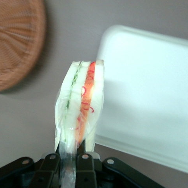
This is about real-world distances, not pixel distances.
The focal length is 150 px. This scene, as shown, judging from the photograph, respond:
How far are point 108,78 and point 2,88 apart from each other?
0.763 feet

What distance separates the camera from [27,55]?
31.4 centimetres

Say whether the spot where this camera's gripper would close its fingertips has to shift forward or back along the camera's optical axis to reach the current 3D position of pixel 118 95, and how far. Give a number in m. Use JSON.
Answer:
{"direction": "forward", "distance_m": 0.183}

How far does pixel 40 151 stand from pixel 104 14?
36.9 cm

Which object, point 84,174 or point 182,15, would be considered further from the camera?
point 182,15

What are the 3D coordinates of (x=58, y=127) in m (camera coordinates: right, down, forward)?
(-0.031, 0.030, 0.131)

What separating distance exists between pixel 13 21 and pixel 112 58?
0.23 metres

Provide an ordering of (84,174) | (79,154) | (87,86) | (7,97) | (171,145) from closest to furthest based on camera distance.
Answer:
(84,174), (79,154), (87,86), (171,145), (7,97)

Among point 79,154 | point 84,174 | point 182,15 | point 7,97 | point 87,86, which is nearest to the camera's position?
point 84,174

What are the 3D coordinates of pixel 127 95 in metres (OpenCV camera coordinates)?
(0.075, 0.002, 0.341)

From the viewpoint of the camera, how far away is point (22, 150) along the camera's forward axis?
1.313 feet

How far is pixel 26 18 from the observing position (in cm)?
32.4

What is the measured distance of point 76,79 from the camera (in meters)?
0.16

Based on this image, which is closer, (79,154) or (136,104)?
(79,154)

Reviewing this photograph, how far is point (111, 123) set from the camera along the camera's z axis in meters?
0.36

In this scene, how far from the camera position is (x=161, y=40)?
0.32 meters

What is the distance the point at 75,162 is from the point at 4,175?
2.03 inches

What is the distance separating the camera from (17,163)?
104 mm

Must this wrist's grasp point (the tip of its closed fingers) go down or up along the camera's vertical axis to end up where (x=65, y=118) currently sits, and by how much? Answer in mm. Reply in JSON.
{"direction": "up", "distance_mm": 33}

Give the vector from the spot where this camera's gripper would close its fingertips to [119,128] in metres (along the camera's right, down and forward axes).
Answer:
(0.081, 0.026, 0.194)

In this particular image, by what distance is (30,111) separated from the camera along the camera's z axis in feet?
1.24

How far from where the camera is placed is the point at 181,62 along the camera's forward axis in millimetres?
318

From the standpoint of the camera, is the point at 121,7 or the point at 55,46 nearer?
the point at 121,7

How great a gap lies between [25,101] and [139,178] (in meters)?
0.35

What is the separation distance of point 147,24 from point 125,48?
0.06 m

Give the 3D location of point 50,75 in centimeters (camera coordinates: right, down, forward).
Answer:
(-10.5, -4.4, 35.6)

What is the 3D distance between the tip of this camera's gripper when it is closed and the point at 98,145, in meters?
0.22
